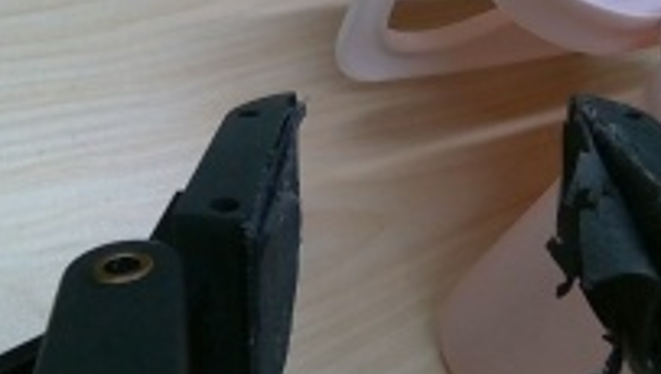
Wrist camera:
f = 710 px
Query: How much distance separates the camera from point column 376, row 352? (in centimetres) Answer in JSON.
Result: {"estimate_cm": 22.6}
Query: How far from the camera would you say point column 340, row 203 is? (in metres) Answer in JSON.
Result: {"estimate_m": 0.252}
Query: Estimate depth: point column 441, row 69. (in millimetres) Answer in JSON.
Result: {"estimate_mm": 277}
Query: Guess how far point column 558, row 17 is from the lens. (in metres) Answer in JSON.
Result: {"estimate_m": 0.156}
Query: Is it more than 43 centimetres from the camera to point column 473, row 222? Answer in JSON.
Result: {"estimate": false}
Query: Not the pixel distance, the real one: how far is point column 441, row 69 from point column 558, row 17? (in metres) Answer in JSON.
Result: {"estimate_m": 0.122}
